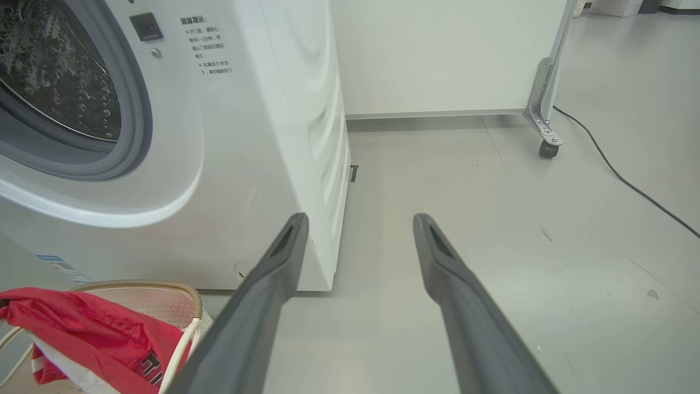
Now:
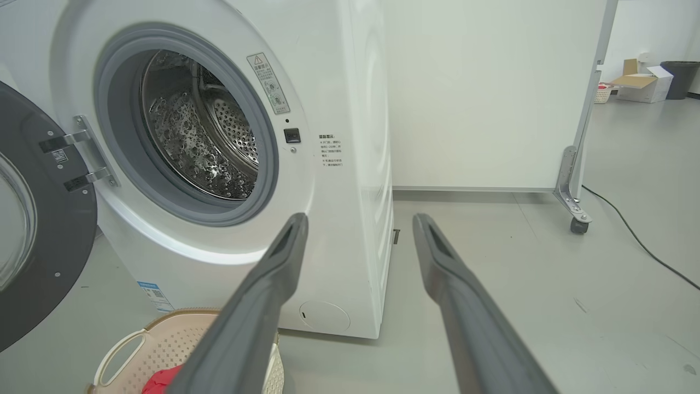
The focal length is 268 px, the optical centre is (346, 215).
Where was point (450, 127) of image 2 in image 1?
[411, 34]
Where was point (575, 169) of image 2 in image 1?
[548, 86]
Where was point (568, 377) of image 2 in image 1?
[531, 314]
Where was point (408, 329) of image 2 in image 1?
[365, 277]
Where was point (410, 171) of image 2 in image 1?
[367, 94]
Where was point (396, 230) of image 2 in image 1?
[353, 166]
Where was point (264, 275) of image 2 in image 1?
on the gripper
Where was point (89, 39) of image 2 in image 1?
out of view
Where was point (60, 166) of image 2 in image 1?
out of view
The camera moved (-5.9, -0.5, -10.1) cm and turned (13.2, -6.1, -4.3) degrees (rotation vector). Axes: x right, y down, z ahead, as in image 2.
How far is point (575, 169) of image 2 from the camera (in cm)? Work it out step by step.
In image 1: (548, 86)
Lens distortion: too large to triangulate
Depth ≈ 85.3 cm
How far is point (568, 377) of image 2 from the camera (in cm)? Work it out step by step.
In image 1: (531, 314)
Lens distortion: too large to triangulate
Depth ≈ 46.4 cm
